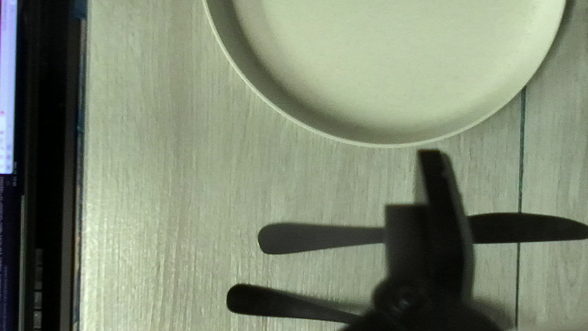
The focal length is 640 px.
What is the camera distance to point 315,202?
45.9cm

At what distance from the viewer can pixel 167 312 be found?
461 millimetres

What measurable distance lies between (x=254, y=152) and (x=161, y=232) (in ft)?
0.28

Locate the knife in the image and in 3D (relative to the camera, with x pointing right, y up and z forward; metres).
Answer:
(534, 230), at (0.174, -0.047, 0.454)

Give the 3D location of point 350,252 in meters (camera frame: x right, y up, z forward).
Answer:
(0.041, -0.062, 0.458)

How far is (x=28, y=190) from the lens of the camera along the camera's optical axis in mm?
444

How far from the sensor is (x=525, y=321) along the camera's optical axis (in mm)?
455

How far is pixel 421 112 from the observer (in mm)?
453

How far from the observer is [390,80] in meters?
0.45

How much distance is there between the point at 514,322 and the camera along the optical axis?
17.93 inches

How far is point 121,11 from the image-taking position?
46.1cm

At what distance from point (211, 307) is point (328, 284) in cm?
8.2

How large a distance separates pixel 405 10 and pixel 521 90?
0.10 metres

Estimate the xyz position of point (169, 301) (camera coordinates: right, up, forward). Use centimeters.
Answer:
(-8.4, -9.4, 46.1)

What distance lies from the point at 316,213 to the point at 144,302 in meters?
0.13

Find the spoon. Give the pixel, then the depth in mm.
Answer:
(280, 301), 458 mm
